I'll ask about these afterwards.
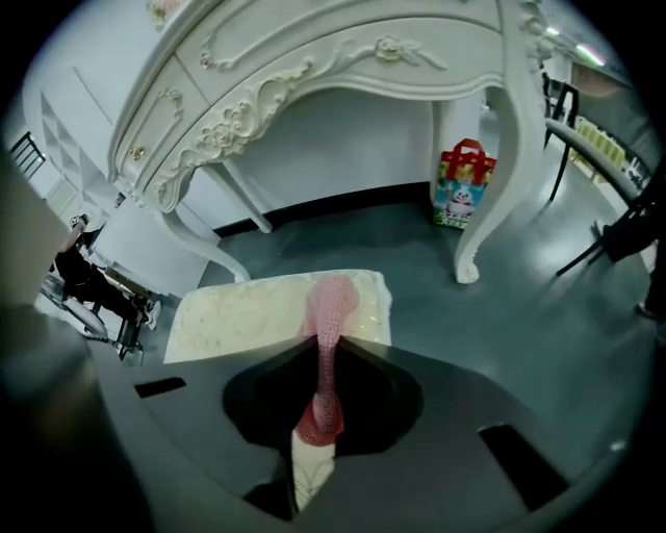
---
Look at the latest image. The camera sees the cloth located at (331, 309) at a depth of 105 mm.
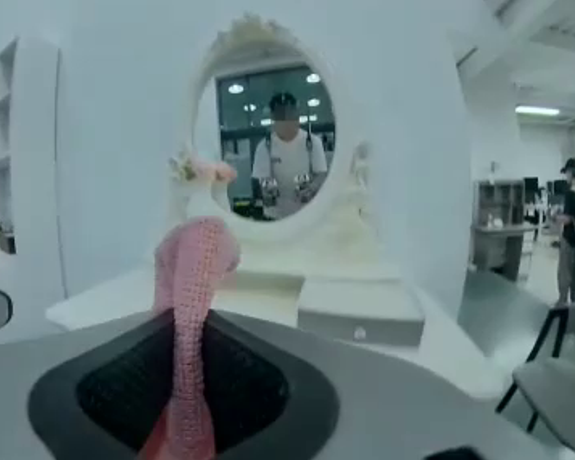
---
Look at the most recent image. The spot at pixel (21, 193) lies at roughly 632 mm from the camera.
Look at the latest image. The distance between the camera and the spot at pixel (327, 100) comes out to 694 mm.
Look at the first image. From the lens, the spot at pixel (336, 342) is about 98 mm away.
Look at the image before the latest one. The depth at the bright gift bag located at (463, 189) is 404 mm.
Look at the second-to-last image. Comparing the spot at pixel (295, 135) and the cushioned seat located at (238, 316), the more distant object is the spot at pixel (295, 135).
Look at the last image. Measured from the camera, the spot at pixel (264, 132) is 747 mm away.
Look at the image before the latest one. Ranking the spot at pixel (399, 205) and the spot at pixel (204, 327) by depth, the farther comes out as the spot at pixel (399, 205).
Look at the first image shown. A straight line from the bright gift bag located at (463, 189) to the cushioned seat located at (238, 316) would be 667 mm long.
